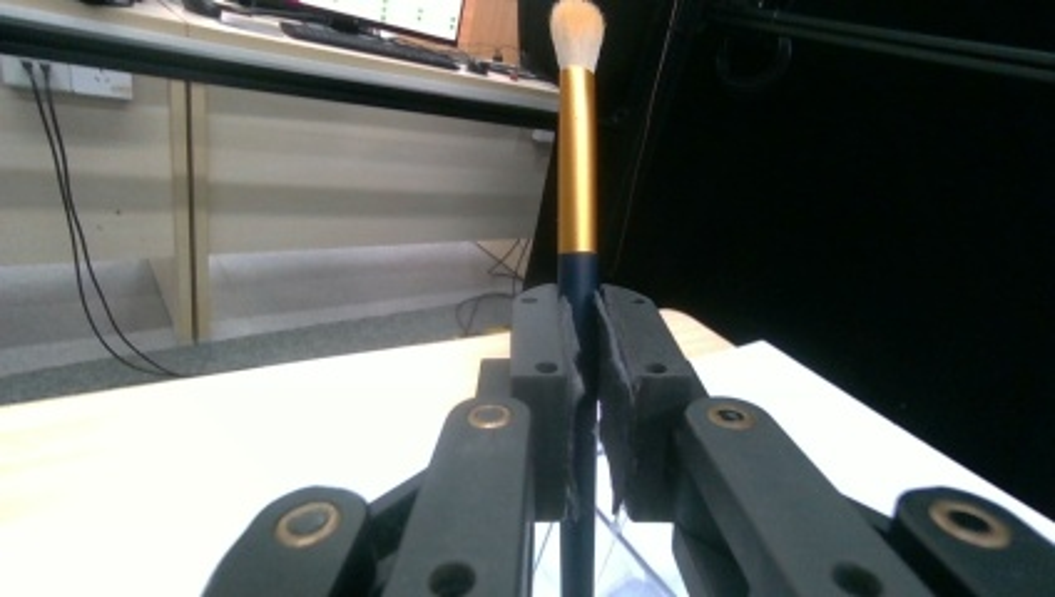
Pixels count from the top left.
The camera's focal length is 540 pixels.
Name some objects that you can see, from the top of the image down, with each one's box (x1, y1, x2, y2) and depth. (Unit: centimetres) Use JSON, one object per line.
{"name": "wooden desk", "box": [0, 0, 557, 341], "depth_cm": 118.6}
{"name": "black keyboard", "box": [281, 22, 458, 70], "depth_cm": 129.5}
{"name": "black power cable", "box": [22, 60, 179, 378], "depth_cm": 92.2}
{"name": "white power outlet", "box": [70, 65, 132, 100], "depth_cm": 94.1}
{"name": "black power cable", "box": [455, 239, 530, 336], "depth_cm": 218.9}
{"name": "wooden desk", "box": [0, 333, 510, 597], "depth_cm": 23.3}

